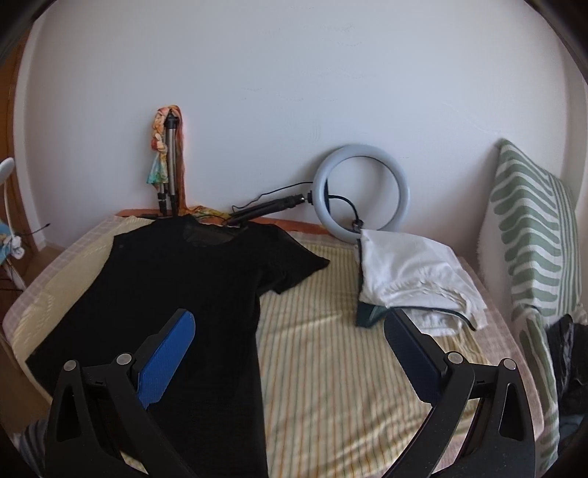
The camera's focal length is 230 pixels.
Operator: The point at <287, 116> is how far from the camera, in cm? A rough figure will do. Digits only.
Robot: 47
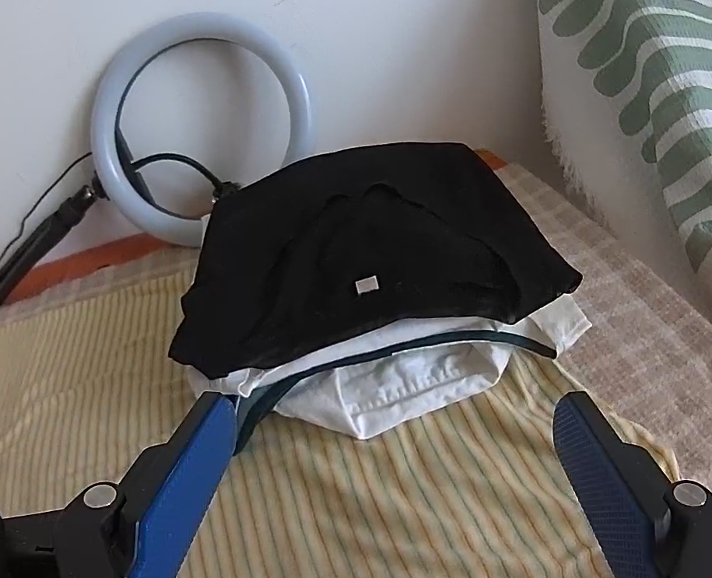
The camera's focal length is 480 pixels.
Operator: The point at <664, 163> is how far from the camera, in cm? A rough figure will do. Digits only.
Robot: 38
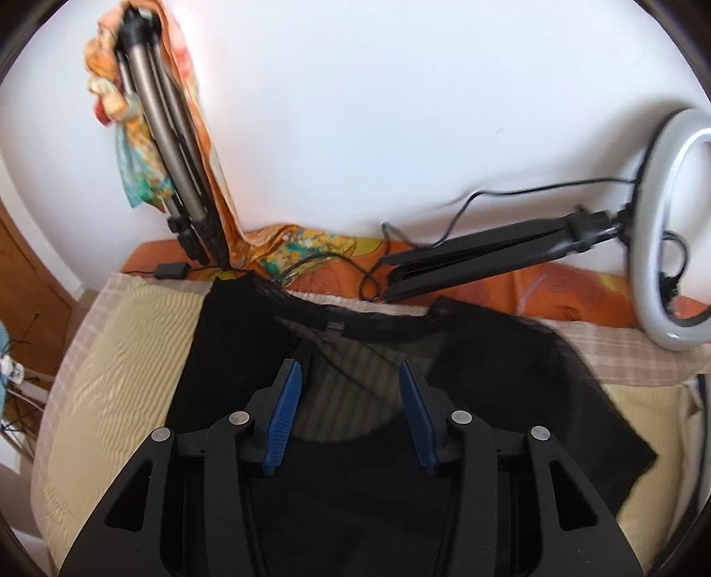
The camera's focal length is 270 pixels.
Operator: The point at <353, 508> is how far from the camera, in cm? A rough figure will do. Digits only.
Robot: 11
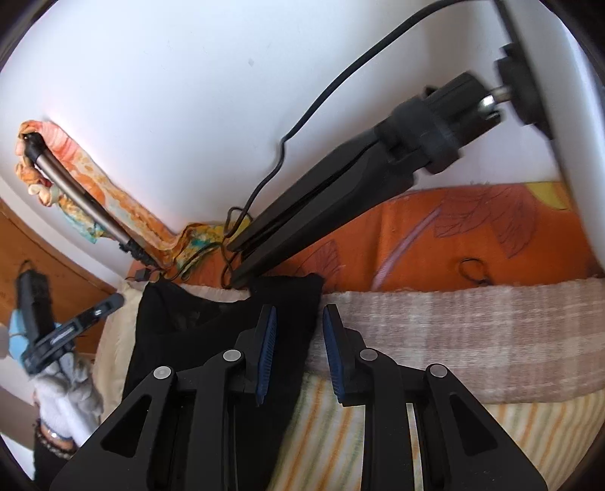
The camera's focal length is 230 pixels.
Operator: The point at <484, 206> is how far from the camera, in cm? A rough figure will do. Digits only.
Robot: 11
